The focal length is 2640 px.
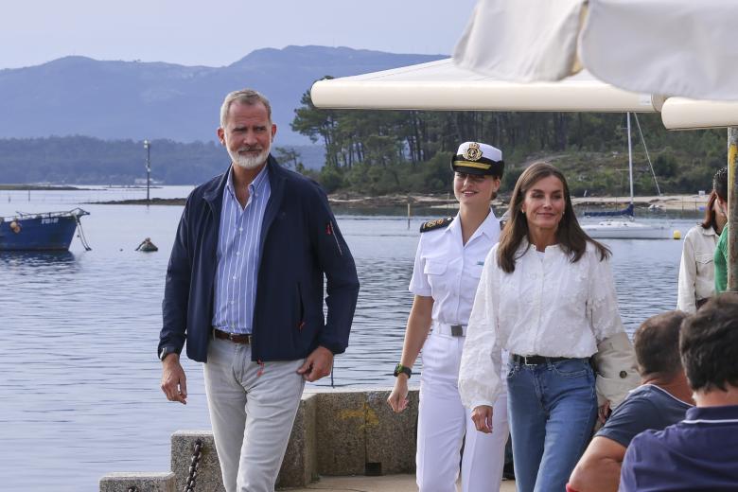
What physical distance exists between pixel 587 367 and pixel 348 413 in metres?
5.07

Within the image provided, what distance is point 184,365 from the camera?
49055mm

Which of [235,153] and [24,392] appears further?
[24,392]

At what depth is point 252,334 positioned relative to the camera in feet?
30.6

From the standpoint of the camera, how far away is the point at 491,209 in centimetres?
1062

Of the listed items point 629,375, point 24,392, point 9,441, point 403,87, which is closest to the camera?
point 629,375

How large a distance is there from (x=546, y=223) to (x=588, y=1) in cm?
373

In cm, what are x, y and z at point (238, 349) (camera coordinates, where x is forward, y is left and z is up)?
(940, 46, -37)

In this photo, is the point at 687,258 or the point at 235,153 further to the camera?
the point at 687,258

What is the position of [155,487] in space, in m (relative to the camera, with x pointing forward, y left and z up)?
(10.95, 0.89, -1.00)

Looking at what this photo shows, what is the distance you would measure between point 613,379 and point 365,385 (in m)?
34.9

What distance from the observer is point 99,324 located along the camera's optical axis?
225 feet

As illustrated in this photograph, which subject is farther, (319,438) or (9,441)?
(9,441)

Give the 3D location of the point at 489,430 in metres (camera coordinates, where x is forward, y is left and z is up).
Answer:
(9.25, -0.42, -0.65)

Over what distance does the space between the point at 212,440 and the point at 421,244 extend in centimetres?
262

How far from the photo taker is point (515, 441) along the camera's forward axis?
30.3 feet

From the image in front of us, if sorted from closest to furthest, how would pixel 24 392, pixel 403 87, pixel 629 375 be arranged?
1. pixel 629 375
2. pixel 403 87
3. pixel 24 392

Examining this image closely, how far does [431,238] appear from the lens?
10.5m

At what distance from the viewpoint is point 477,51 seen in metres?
6.19

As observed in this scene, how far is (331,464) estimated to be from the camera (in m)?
14.1

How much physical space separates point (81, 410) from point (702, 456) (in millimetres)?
35424

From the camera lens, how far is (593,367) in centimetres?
922

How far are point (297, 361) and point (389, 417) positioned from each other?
461 cm
